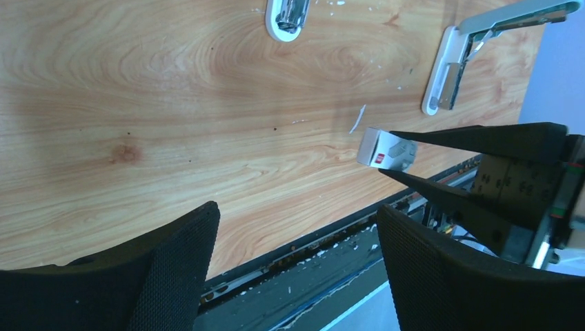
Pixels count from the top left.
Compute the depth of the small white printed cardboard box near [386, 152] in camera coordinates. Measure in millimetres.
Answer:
approx. 241 mm
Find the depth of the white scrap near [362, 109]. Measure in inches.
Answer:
approx. 11.8 in
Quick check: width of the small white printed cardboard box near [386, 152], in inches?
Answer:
approx. 1.1 in
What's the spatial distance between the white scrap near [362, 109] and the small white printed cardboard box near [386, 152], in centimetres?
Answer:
approx. 7.4 cm
